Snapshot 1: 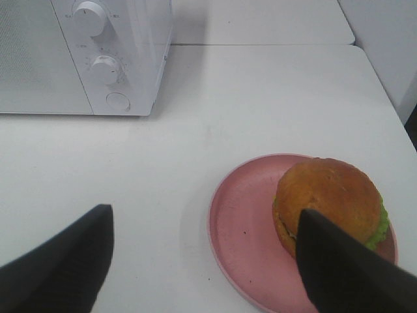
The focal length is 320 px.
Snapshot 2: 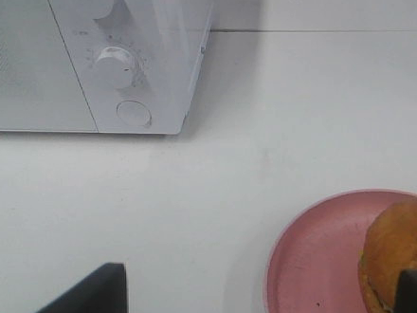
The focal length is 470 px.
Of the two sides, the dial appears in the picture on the left.
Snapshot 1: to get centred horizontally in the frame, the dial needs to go right.
